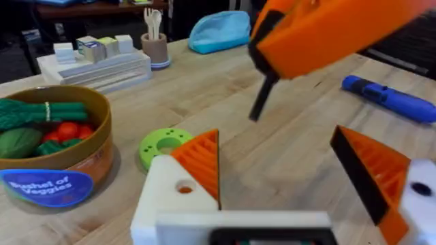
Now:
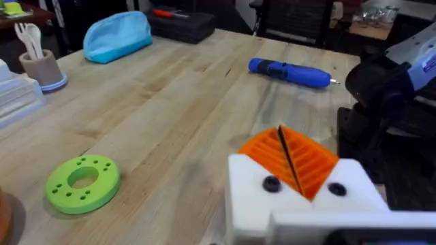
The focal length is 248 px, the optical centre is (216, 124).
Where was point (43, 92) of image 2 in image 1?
[152, 68]
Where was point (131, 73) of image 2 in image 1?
[224, 67]
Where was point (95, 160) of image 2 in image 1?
[180, 134]
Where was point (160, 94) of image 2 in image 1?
[246, 91]
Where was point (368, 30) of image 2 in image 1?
out of view
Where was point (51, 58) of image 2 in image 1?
[164, 41]
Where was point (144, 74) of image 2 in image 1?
[235, 70]
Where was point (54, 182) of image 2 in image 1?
[147, 143]
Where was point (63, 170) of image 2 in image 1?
[154, 135]
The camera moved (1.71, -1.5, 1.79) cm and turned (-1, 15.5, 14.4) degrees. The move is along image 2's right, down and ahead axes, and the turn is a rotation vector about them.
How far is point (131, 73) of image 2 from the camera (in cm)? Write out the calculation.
Match in image 1: (224, 67)
Lens distortion: small
With the camera's turn undone = (224, 67) rotated by (1, -15.5, -14.4) degrees = (140, 69)
Parallax in x = 140 - 131 = 9 px, too small to triangulate
Depth by eye ~ 61.2 cm
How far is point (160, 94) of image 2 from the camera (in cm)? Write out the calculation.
Match in image 1: (246, 91)
Lens distortion: small
With the camera's turn undone = (246, 91) rotated by (1, -15.5, -14.4) degrees = (169, 88)
Parallax in x = 169 - 160 = 9 px, too small to triangulate
Depth by eye ~ 54.2 cm
